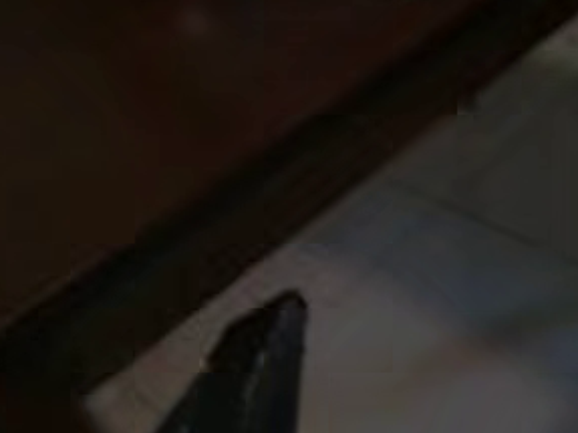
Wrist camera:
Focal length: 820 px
As seen in the photo, which lies farther from the camera: the spot at pixel x=514, y=1 or the spot at pixel x=133, y=192?
the spot at pixel x=514, y=1
How far does the camera sit from the spot at pixel x=204, y=268?
14.6 inches
What is the depth value of the spot at pixel x=266, y=321?
3.9 inches
Am I right that the spot at pixel x=81, y=274 is closer to the camera than the spot at pixel x=403, y=139, or not?
yes
Work out how far the spot at pixel x=369, y=21 is from the camera's viewpoint.
16.6 inches
How far is it from the spot at pixel x=133, y=192 over to the spot at pixel x=266, y=321?
10.5 inches
